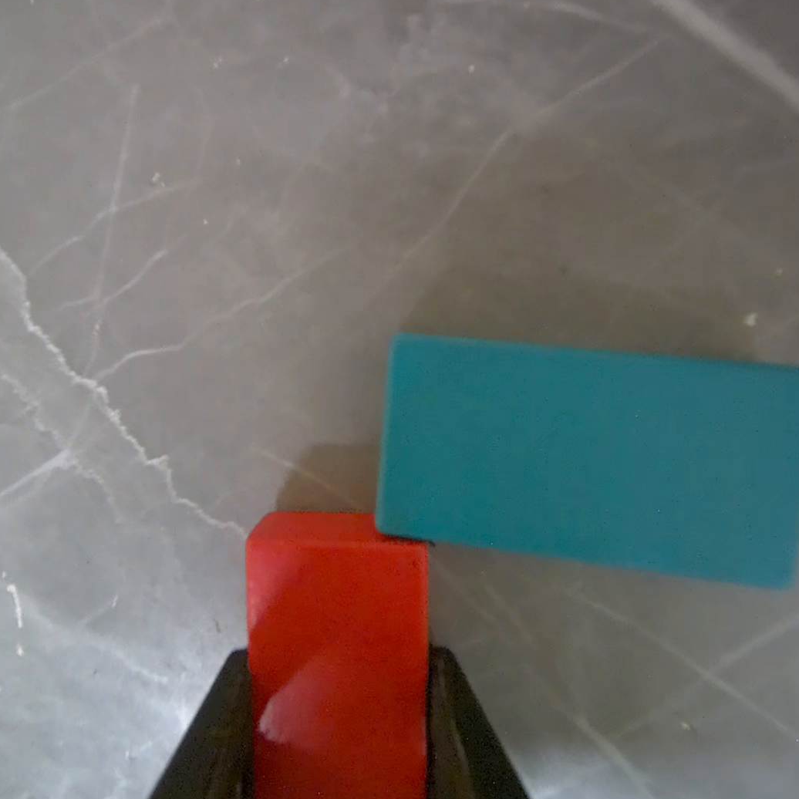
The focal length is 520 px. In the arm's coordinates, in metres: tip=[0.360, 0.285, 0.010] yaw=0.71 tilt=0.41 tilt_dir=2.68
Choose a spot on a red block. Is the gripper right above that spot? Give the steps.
Red block: pixel (336, 595)
Where the gripper would land: (333, 678)
Offset right in the image ≈ 0.003 m
Offset up in the image ≈ 0.022 m
Image right, in the arm's axes = (cos(yaw), sin(yaw)) = (cos(0.71), sin(0.71)) = (0.758, 0.652)
Image up, in the arm's axes = (-sin(yaw), cos(yaw)) = (-0.652, 0.758)
Move = offset right × image right + offset up × image up = 0.003 × (0.758, 0.652) + 0.022 × (-0.652, 0.758) = (-0.012, 0.019) m
Target = tip + move = (0.360, 0.285) + (-0.012, 0.019) = (0.348, 0.304) m
Length of the move = √((-0.012)² + 0.019²) = 0.022 m
Lined up (within 0.02 m)? 0.022 ≥ 0.02, so no
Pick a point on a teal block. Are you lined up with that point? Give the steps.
Teal block: pixel (601, 459)
Where the gripper would land: (333, 678)
Offset right in the image ≈ 0.040 m
Offset up in the image ≈ 0.042 m
Image right, in the arm's axes = (cos(yaw), sin(yaw)) = (cos(0.71), sin(0.71)) = (0.758, 0.652)
Image up, in the arm's axes = (-sin(yaw), cos(yaw)) = (-0.652, 0.758)
Move = offset right × image right + offset up × image up = 0.040 × (0.758, 0.652) + 0.042 × (-0.652, 0.758) = (0.003, 0.058) m
Target = tip + move = (0.360, 0.285) + (0.003, 0.058) = (0.363, 0.343) m
Length of the move = √(0.003² + 0.058²) = 0.058 m
Lined up (within 0.02 m)? 0.058 ≥ 0.02, so no
